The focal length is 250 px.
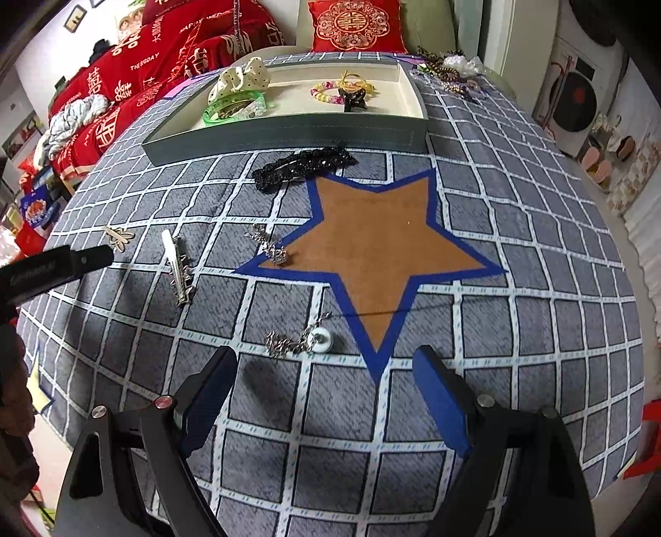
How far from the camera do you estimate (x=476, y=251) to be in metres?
0.142

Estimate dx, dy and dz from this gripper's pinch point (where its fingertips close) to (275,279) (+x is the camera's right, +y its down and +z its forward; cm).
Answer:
(-2.9, -3.8, 1.7)

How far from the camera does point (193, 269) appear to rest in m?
0.153

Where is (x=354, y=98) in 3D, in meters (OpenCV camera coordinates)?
(0.032, -0.193, 0.214)

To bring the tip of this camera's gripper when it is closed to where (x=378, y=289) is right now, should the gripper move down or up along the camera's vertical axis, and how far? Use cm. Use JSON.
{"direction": "up", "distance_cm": 3.2}

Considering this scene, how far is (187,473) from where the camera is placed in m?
0.044

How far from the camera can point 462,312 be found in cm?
12.6

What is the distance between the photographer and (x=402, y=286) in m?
0.137

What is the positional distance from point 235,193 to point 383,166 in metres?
0.119

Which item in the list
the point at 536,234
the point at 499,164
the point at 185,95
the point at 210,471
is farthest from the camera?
the point at 185,95

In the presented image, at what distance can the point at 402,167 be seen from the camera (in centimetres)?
18.2

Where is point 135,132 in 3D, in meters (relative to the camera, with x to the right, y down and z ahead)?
(-0.351, -0.279, 0.312)

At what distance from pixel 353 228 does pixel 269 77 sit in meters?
0.279

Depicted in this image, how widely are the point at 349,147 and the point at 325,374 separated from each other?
0.182 m

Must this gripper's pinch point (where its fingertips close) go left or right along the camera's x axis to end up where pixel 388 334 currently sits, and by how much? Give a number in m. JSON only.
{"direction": "right", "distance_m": 0.032}

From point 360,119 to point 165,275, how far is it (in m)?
0.188

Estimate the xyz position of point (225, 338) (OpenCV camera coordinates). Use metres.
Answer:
(-0.054, 0.031, 0.131)

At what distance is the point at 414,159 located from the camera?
0.187 meters

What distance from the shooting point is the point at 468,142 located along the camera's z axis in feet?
0.650

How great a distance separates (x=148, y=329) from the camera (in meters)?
0.137

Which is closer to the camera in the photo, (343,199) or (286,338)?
(286,338)

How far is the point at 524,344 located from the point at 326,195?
163mm

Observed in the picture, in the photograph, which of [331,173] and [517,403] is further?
[331,173]

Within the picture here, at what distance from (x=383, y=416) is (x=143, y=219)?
24.0 cm

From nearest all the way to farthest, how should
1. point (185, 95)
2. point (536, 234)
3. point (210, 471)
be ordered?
point (210, 471) < point (536, 234) < point (185, 95)

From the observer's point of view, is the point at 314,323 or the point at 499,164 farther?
the point at 499,164

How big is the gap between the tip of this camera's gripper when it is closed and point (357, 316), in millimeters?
25
